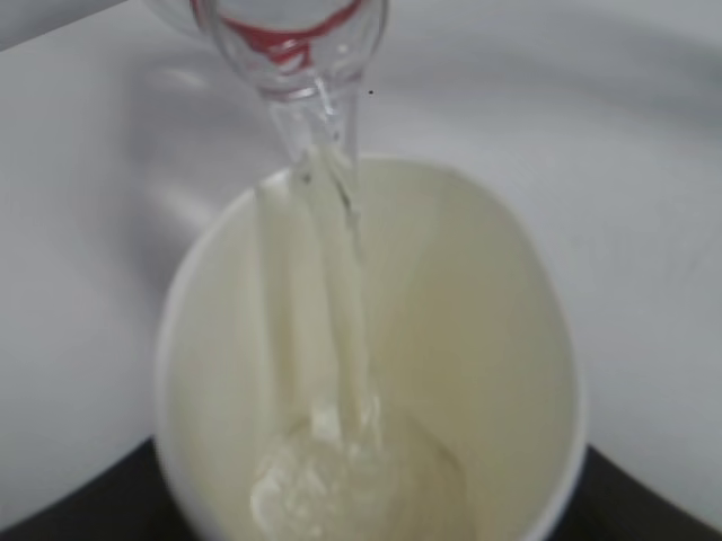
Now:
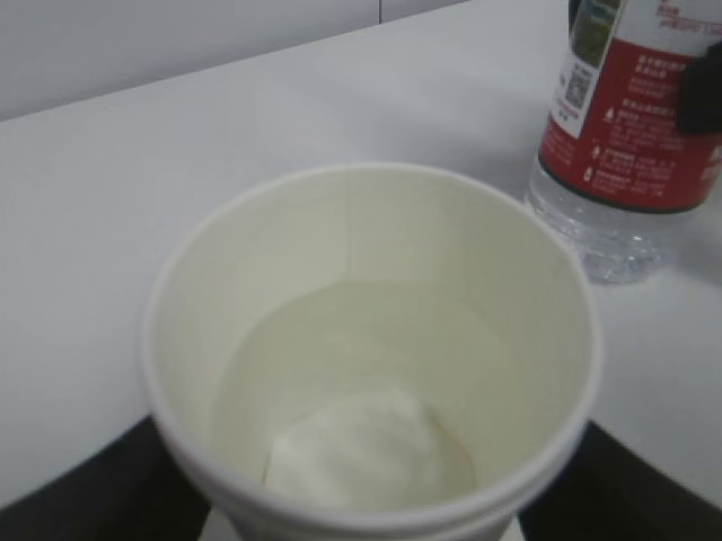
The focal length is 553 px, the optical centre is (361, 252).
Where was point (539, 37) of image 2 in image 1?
out of view
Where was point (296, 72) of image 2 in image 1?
[100, 43]
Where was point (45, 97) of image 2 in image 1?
out of view
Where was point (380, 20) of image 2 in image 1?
out of view
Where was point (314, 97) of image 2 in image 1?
[119, 74]
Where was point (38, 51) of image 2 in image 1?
out of view
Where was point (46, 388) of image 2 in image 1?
out of view
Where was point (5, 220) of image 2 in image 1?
out of view
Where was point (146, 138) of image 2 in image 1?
out of view
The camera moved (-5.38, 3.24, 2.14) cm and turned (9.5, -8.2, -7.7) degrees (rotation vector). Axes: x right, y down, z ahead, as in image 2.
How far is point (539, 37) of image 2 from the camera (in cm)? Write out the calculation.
In image 1: out of view, so can't triangulate
Depth by eye ≈ 44.0 cm
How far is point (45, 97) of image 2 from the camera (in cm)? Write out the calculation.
In image 1: out of view, so can't triangulate
Depth by eye ≈ 33.7 cm
